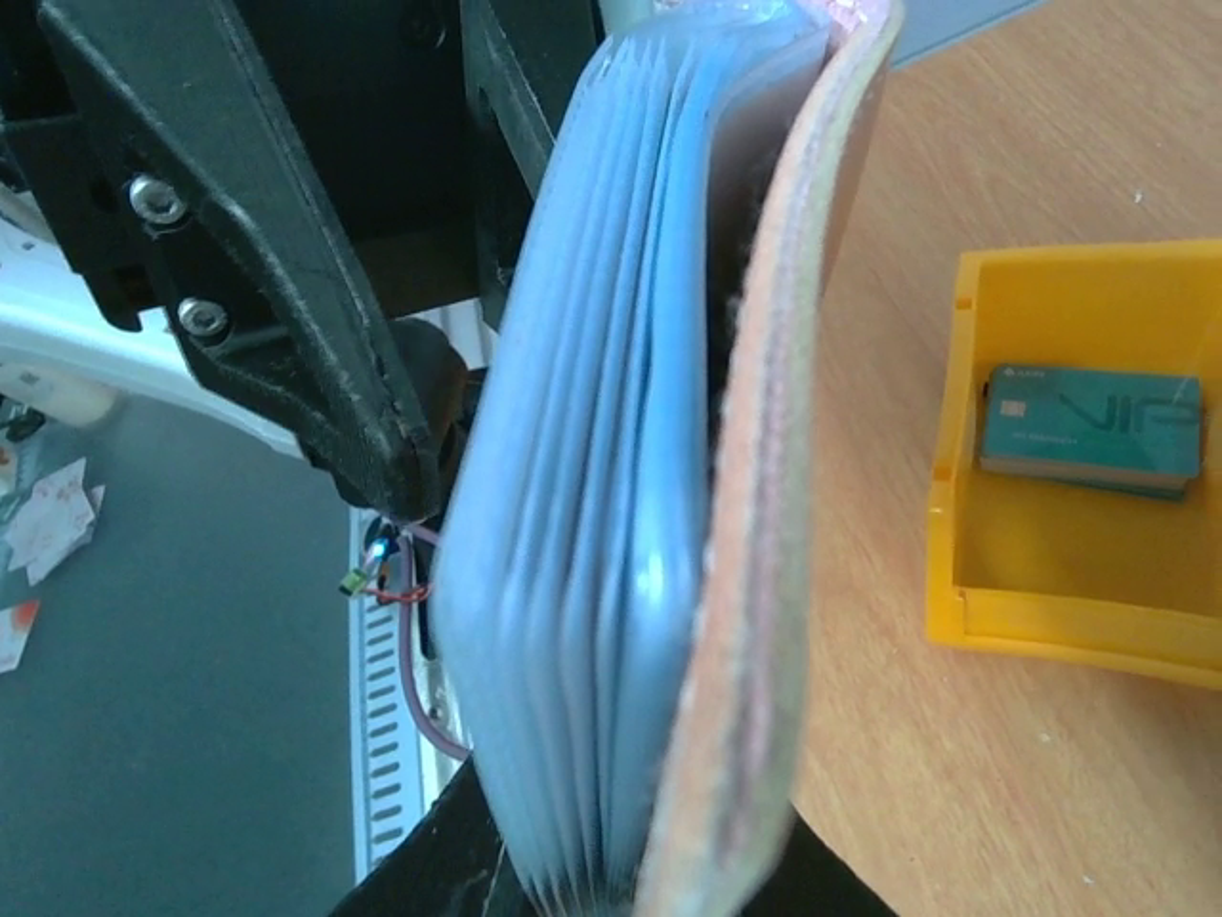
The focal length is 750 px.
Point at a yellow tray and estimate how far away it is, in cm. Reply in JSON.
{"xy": [1054, 572], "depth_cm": 34.2}
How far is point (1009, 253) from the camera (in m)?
0.34
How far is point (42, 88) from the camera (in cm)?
11.4
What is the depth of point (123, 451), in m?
0.64
